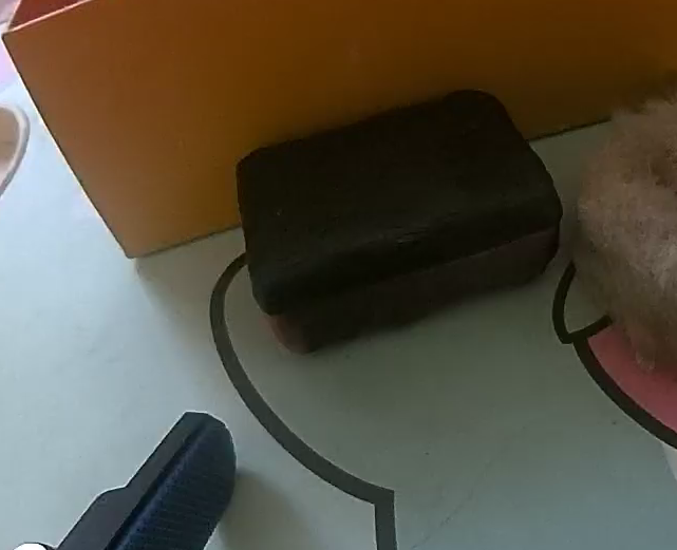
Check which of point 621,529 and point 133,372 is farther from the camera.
point 133,372
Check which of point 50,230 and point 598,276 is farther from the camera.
point 50,230
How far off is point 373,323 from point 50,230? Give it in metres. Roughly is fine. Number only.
0.10
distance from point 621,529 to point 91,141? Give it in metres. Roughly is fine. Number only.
0.13
